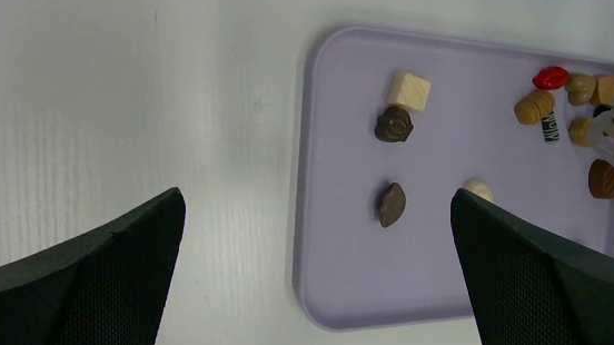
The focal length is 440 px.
How wide do my fingers need to spread to hold the small brown chocolate @ (390, 201)?
About 2.6 cm.
Depth estimate for the small brown chocolate @ (390, 201), please.
About 31.9 cm.
how far away is the small brown chocolate @ (390, 201) from the lilac tray @ (364, 275)
About 6.1 cm.
